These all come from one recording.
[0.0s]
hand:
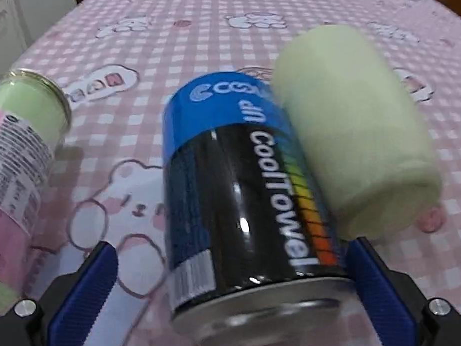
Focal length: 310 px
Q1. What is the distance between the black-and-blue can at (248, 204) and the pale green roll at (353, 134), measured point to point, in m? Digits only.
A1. 0.059

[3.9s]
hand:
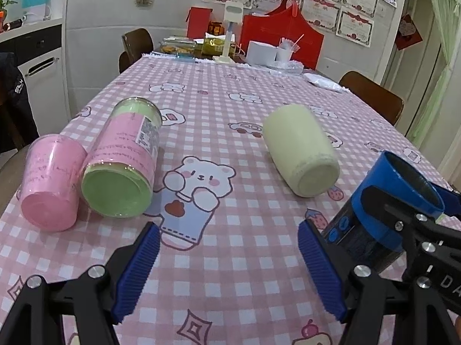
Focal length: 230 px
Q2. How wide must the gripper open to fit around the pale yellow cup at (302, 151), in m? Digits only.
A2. 0.071

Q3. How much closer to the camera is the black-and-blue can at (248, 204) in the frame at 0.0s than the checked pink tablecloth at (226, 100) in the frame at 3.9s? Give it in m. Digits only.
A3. 0.384

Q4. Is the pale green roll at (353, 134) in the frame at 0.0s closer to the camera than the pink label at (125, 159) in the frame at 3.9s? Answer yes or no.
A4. yes

